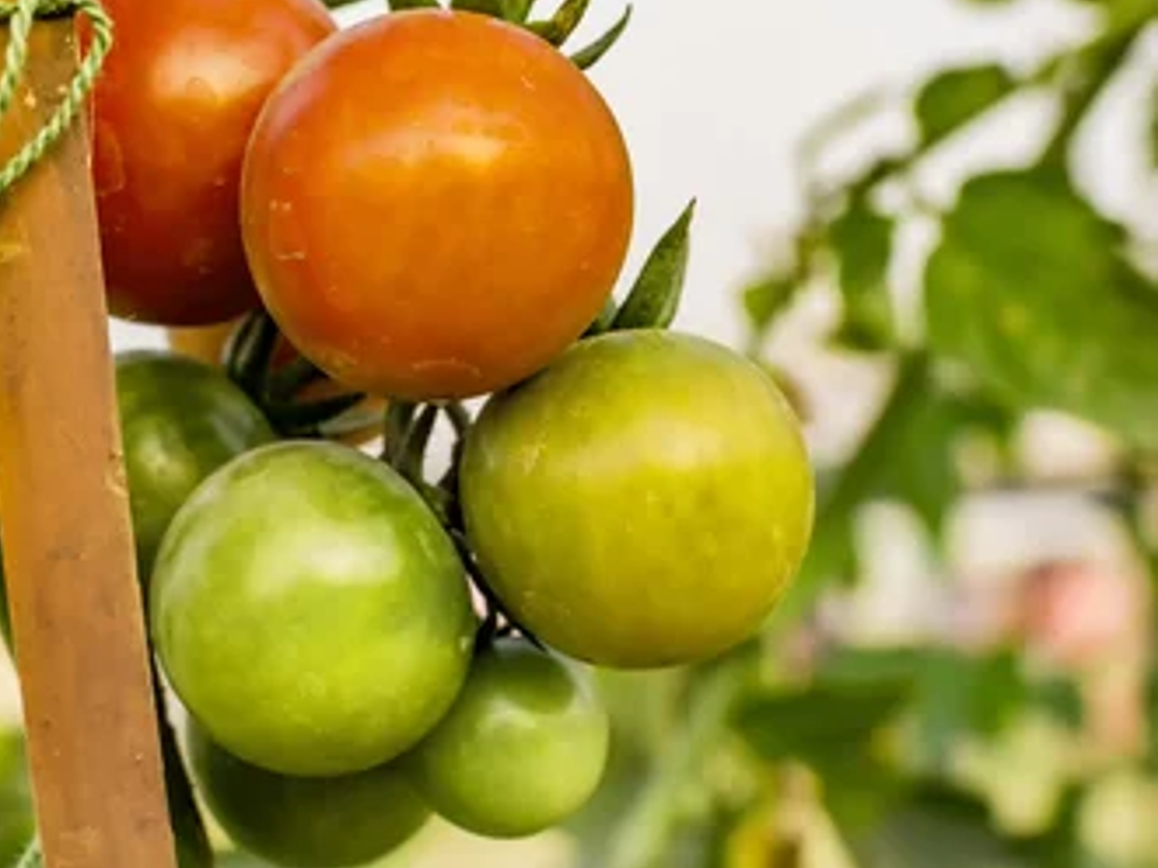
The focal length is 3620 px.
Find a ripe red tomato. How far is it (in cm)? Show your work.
Position in the image: (435, 204)
Edges: (295, 344), (575, 68)
Span in pixels = √((575 - 295)² + (344 - 68)²) = 393 px
True span ≈ 3.4 cm
Depth = focal length · true span / span in pixels = 3620 · 3.4 / 393 = 31.3 cm
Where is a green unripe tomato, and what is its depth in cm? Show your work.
Position in the image: (638, 498)
Edges: (467, 523), (809, 474)
Span in pixels = √((809 - 467)² + (523 - 474)²) = 345 px
True span ≈ 3.0 cm
Depth = focal length · true span / span in pixels = 3620 · 3.0 / 345 = 31.5 cm
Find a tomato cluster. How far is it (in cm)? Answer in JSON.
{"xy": [407, 316], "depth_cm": 31.3}
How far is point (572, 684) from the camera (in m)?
0.33
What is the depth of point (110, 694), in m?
0.29
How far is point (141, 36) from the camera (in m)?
0.33
